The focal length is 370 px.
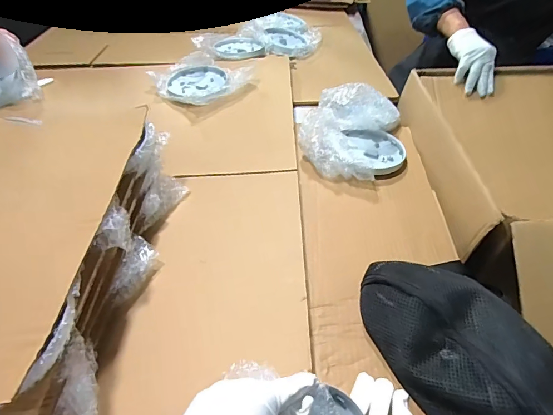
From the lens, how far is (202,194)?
23.53 inches

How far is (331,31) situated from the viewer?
1092 millimetres

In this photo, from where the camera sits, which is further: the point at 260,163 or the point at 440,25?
the point at 440,25

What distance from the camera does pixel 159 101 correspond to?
79.1 centimetres

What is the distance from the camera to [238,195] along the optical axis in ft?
1.953

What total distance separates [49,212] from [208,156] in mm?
279

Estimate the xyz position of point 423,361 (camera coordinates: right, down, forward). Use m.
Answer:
(0.154, 0.162, 0.385)

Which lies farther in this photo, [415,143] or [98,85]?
[98,85]

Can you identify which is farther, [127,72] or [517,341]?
[127,72]

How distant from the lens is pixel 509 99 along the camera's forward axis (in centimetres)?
75.8

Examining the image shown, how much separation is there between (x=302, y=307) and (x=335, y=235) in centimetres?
15.2

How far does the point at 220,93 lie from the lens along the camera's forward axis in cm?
76.1

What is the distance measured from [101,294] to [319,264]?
0.282m

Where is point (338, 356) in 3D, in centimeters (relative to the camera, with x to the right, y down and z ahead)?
(7.3, 17.5, 43.0)

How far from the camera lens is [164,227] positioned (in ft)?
1.793

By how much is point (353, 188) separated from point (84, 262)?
1.408 feet

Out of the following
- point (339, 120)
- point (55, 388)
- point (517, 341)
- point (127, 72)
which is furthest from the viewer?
point (127, 72)

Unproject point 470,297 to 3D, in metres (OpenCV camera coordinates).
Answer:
(0.219, 0.102, 0.414)

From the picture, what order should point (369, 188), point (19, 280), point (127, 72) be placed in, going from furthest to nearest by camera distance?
point (127, 72) → point (369, 188) → point (19, 280)

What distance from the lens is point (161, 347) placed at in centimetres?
42.9

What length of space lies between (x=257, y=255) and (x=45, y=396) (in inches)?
11.36

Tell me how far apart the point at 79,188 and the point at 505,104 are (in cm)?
82.3

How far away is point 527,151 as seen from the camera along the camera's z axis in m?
0.746
